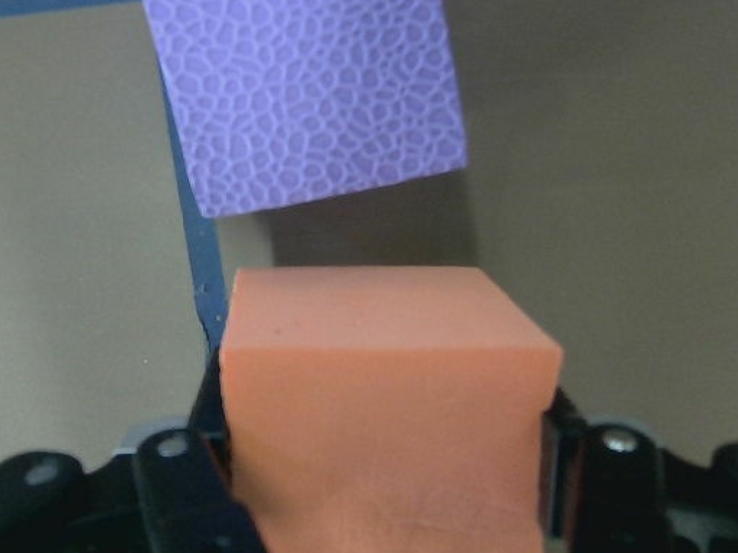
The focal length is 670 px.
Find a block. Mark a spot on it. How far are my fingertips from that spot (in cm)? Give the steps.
Where the fingertips would meet: pixel (373, 377), depth ≈ 15.9 cm
Block: pixel (388, 389), depth ≈ 11.7 cm
Ahead = object depth − fingertip depth = 11.7 − 15.9 = -4.2 cm
Right of the fingertips ≈ 0.0 cm
Down from the fingertips ≈ -0.8 cm
Distance = √(ahead² + right² + down²) = √((-4.2)² + 0.0² + (-0.8)²) = 4.3 cm
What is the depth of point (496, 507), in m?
0.123
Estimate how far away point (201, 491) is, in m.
0.094
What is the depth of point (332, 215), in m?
0.208
